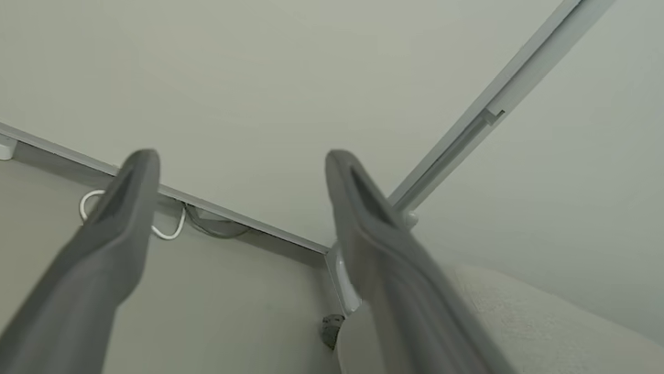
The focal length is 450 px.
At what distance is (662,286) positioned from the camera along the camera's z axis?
1.285m

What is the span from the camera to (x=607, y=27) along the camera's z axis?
2.577 feet

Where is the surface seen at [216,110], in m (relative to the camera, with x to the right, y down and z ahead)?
(-0.194, -0.129, 0.734)

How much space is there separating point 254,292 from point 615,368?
1.812ft

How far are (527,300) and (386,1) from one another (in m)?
0.466

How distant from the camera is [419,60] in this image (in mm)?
759

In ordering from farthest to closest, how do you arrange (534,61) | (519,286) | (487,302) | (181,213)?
(181,213), (534,61), (519,286), (487,302)

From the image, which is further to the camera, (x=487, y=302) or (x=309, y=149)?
(x=309, y=149)

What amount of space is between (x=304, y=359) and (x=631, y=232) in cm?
80.5

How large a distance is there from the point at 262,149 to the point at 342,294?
1.094 feet

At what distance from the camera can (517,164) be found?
3.085 ft

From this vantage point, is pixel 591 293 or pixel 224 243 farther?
pixel 591 293

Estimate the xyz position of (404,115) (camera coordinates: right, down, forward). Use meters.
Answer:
(0.128, -0.129, 0.822)

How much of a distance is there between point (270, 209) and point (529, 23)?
56.0 centimetres

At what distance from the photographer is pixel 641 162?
0.995 m

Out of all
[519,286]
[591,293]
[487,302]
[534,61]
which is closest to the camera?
[487,302]

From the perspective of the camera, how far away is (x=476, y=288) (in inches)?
24.99

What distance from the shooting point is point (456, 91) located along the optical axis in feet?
2.665

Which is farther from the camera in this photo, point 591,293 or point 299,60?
point 591,293

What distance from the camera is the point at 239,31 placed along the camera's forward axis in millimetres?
658

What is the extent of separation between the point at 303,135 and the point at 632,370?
0.556m

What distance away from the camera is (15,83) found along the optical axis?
626 millimetres

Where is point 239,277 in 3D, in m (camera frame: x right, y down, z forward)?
(-0.180, 0.175, 0.880)
